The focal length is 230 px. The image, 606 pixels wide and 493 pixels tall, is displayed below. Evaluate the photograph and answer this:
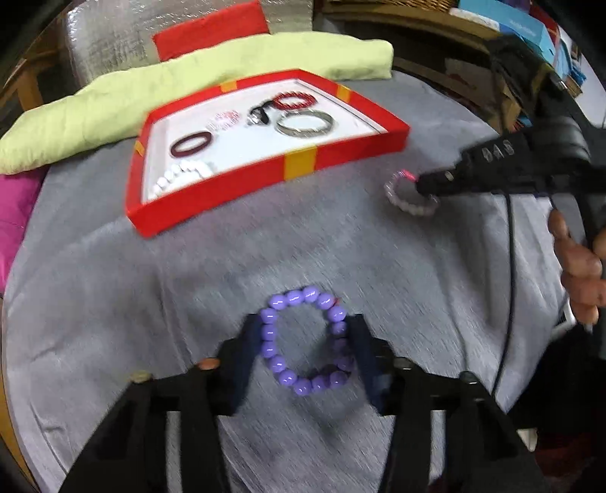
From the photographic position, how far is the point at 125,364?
106mm

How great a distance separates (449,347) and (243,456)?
0.132 m

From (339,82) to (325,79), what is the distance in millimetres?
128

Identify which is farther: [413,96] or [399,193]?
[413,96]

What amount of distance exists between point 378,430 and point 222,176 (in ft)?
0.606

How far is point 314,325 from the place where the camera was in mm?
123

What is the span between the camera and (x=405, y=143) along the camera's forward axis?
0.668 feet

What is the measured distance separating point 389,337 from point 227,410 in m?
0.093

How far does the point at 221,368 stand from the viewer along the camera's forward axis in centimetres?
7.5

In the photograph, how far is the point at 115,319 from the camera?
12.1 centimetres

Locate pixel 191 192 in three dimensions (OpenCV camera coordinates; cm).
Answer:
(-7.8, -4.8, 14.6)

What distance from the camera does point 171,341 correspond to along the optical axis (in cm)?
11.7

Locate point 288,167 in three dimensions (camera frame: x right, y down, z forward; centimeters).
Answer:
(-1.1, -7.1, 16.9)

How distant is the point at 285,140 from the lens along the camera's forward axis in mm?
209

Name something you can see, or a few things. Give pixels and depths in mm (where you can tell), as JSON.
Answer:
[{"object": "long yellow-green cushion", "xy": [114, 110]}, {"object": "purple bead bracelet", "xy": [305, 341]}, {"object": "black cable", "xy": [513, 266]}, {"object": "white floor", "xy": [246, 140], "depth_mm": 211}]

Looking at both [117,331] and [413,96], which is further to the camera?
[413,96]

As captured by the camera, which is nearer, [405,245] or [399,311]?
[399,311]

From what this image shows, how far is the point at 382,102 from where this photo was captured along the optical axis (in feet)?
0.986
